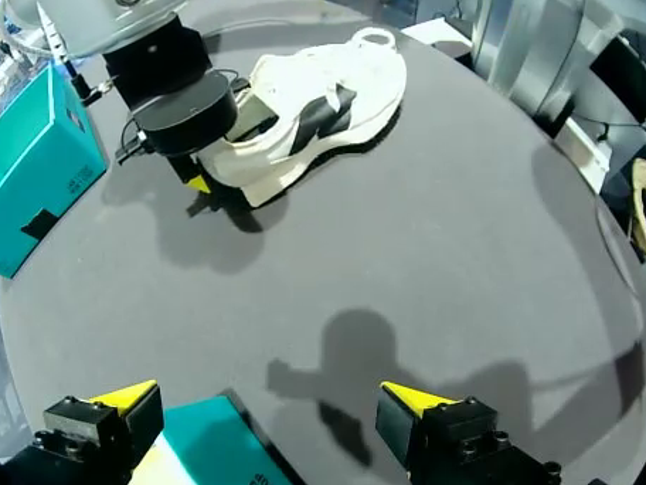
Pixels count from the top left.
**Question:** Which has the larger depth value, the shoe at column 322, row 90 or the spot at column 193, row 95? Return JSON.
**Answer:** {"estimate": "shoe at column 322, row 90"}

